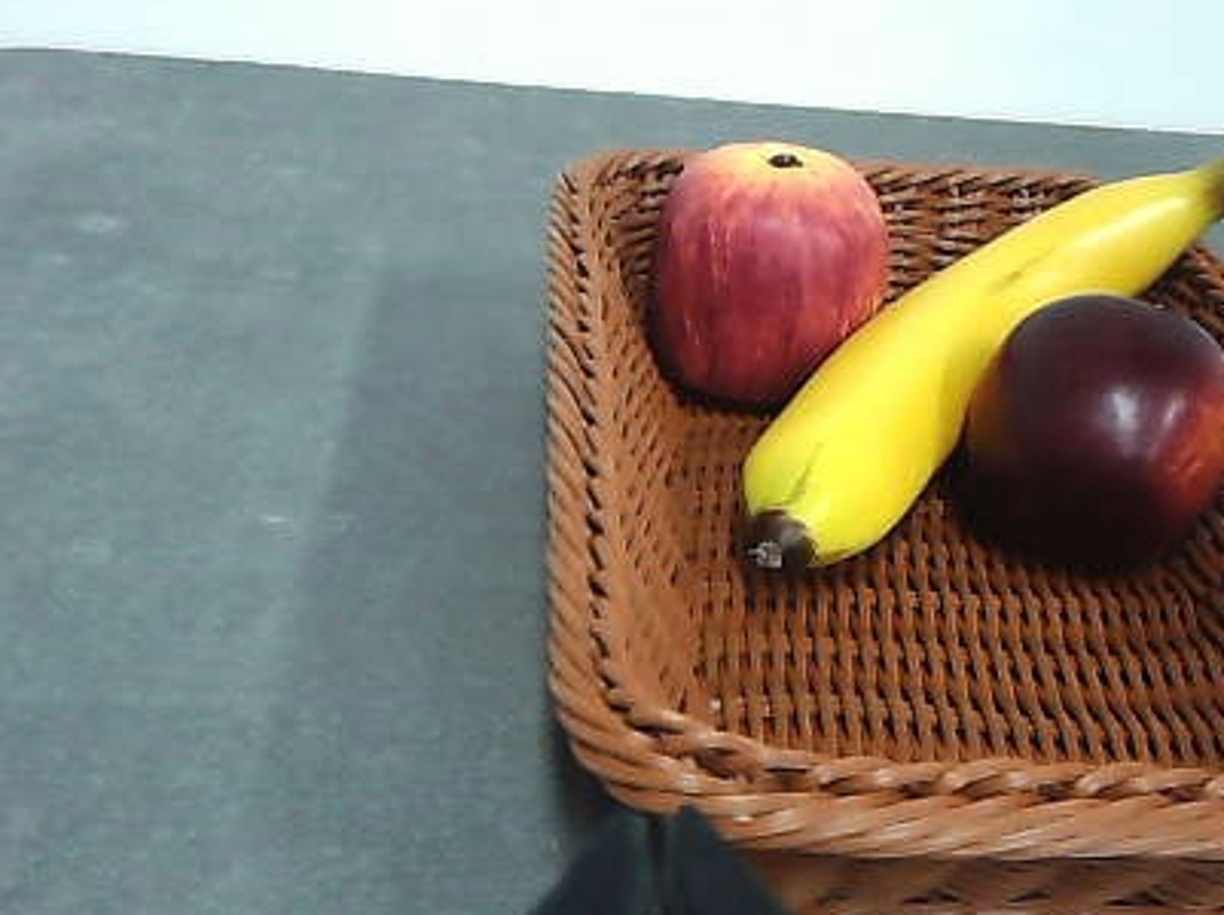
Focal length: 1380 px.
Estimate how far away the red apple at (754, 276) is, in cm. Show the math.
Real size: about 6.7 cm
Edge pixels: (651, 276), (886, 276)
Size in pixels = 886 - 651 = 235 px
Distance = focal length * real size / size in pixels = 1380 * 6.7 / 235 = 39.3 cm
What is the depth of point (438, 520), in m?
0.37
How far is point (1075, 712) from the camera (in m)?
0.32
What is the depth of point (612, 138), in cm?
64.9
